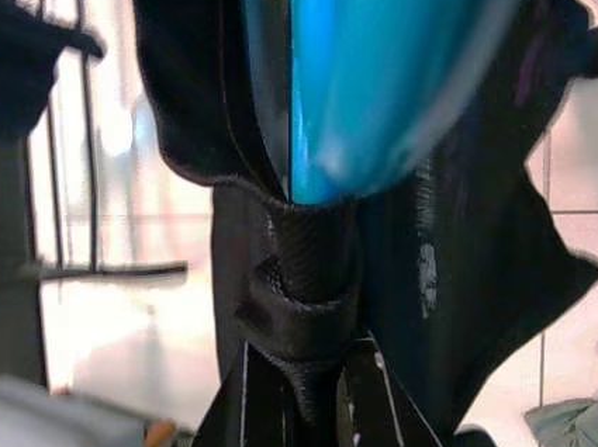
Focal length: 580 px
Seen from the camera, point 262,412 lies at a depth of 7.3cm.
As the crow flies, point 359,31 to point 339,260 is 3.1cm.
In camera coordinates, point 473,9 has a depth of 7.7cm.
The estimated distance from point 262,412 to point 346,273 is 2.2cm.
The image puts point 339,260 at a depth of 7.5cm.
